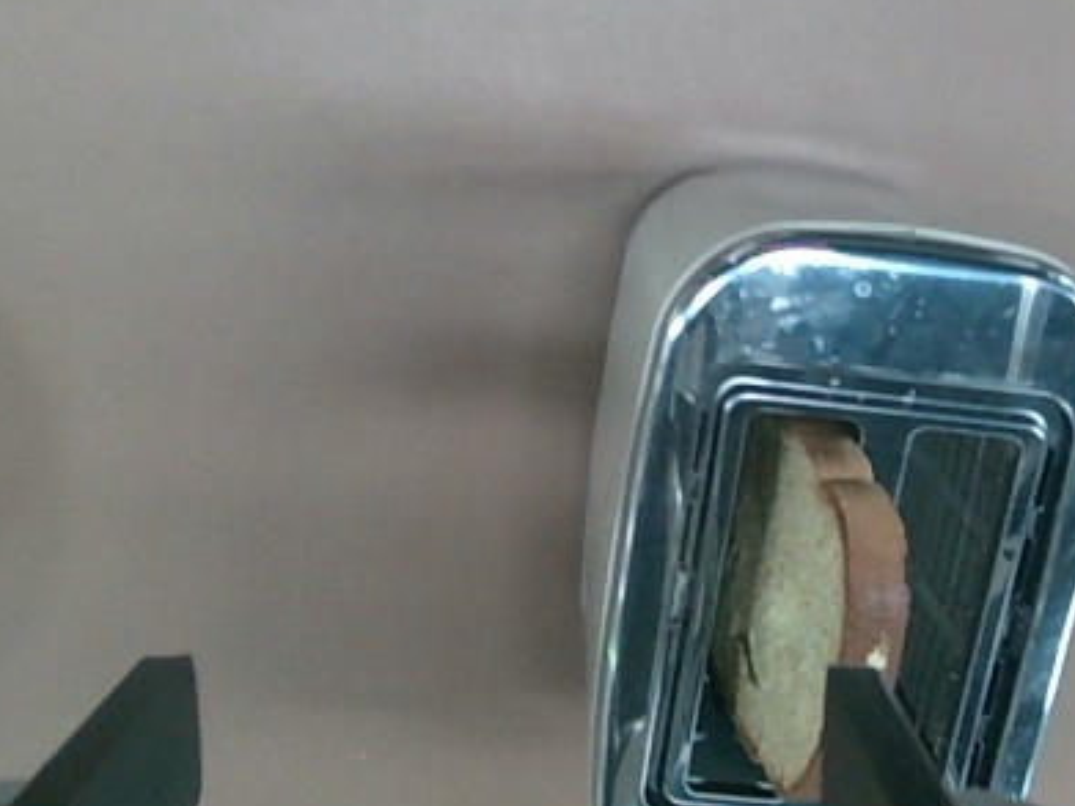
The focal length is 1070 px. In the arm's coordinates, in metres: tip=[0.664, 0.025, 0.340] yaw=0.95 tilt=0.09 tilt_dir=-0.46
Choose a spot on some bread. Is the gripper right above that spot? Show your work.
Bread: at (804, 584)
Where the gripper would land: (550, 275)
Offset right in the image ≈ 0.076 m
Offset up in the image ≈ -0.055 m
Image right, in the arm's axes = (cos(yaw), sin(yaw)) = (cos(0.95), sin(0.95)) = (0.582, 0.813)
Image up, in the arm's axes = (-sin(yaw), cos(yaw)) = (-0.813, 0.582)
Move = offset right × image right + offset up × image up = 0.076 × (0.582, 0.813) + (-0.055) × (-0.813, 0.582) = (0.089, 0.030) m
Goal = tip + move = (0.664, 0.025) + (0.089, 0.030) = (0.753, 0.055) m
Distance to move = √(0.089² + 0.030²) = 0.094 m
Lined up (within 0.02 m)? 0.094 ≥ 0.02, so no
